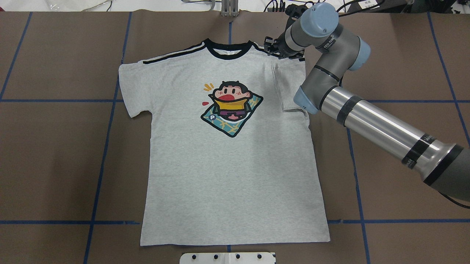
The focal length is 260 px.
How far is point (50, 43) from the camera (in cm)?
97.8
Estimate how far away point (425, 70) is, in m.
0.956
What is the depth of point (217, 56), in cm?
95.6
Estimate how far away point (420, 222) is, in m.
0.762
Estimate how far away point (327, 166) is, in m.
0.821
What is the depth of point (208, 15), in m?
1.029
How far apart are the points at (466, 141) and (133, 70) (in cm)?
117.1
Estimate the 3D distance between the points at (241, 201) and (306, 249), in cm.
22.7
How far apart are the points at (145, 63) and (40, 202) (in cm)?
55.2
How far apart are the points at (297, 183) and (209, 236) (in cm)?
30.7
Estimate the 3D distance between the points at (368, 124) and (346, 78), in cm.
42.5
